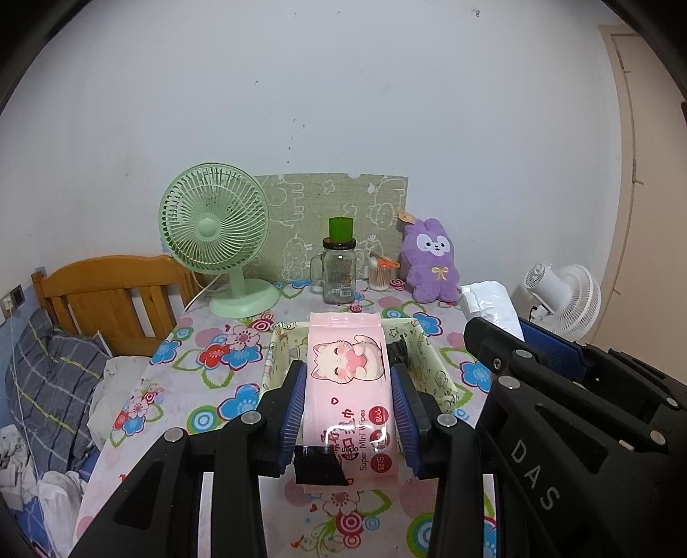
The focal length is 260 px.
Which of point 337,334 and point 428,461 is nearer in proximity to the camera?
point 428,461

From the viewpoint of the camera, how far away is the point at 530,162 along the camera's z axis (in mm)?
599

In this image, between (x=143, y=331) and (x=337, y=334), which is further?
(x=143, y=331)

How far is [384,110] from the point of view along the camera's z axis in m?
0.52

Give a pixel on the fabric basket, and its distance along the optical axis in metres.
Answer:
(433, 365), 0.285 metres

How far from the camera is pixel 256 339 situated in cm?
46.8

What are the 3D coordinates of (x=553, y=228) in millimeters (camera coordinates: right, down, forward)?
(746, -259, 712)

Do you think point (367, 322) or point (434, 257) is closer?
point (367, 322)

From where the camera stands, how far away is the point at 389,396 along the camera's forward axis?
4.36 inches

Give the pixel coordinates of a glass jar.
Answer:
(339,269)

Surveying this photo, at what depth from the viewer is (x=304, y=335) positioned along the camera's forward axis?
1.141 feet

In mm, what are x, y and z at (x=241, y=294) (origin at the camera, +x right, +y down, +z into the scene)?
(-240, -13, 574)

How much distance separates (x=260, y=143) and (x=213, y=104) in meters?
0.18

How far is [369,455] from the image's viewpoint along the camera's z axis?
9.5 cm

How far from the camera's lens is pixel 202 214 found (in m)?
0.38

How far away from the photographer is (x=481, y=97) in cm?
50.1

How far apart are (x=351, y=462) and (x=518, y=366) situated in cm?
7.4

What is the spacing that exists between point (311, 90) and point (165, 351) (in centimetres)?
65.7

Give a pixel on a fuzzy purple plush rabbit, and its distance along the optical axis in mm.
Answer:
(431, 262), 593 mm

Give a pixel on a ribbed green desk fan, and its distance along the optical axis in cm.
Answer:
(215, 231), 40.2 cm
